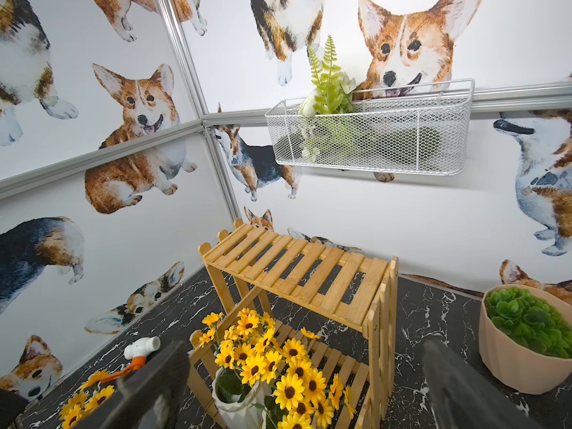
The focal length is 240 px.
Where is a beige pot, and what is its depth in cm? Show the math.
Location: (532, 372)
Endpoints: (489, 369), (562, 301)
Size in the image = sqrt((562 - 489)**2 + (369 - 301)**2) = 100 px
Actual size ~ 16.4 cm
Distance = focal length * actual size / size in the image = 240 * 16.4 / 100 = 39.4 cm
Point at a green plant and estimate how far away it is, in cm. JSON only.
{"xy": [520, 313], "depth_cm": 39.9}
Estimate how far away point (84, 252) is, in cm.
62.5
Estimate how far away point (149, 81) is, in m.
0.691
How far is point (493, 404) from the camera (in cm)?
6.2
